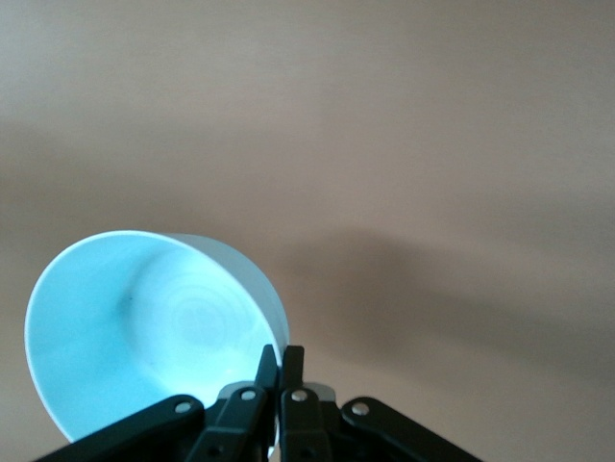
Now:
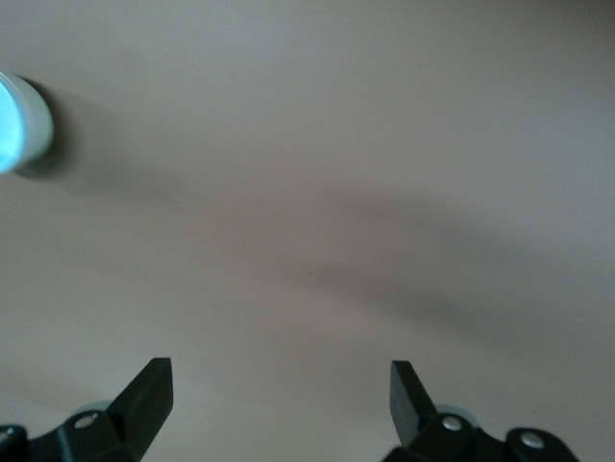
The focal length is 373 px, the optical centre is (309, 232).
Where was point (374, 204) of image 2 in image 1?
[225, 222]
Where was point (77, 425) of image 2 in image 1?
on the gripper
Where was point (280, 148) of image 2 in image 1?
[113, 167]
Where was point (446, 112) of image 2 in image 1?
[281, 85]
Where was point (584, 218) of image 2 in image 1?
[528, 211]
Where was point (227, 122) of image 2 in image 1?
[59, 146]
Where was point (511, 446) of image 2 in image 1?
on the gripper
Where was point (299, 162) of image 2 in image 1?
[135, 180]
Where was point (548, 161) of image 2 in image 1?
[444, 129]
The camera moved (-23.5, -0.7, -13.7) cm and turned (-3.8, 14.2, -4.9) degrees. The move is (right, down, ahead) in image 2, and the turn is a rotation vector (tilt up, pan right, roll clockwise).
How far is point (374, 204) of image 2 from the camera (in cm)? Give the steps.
Match in image 1: (225, 222)
Lens distortion: small
With the camera's turn undone = (225, 222) rotated by (3.8, -14.2, 4.9) degrees = (122, 183)
Parallax in x = 122 − 374 = -252 px
Pixels from centre = 122 − 309 = -187 px
Depth = (focal length × move right − pixels from centre × move ahead) ÷ parallax = (373 × (-23.5) − (-187) × (-13.7)) ÷ (-252) = (-8765.5 − 2561.9) ÷ (-252) = -11327.4 ÷ (-252) = 44.9 cm
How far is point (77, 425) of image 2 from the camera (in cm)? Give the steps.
Match in image 1: it moves with the camera, so can't triangulate
Depth ≈ 10.3 cm
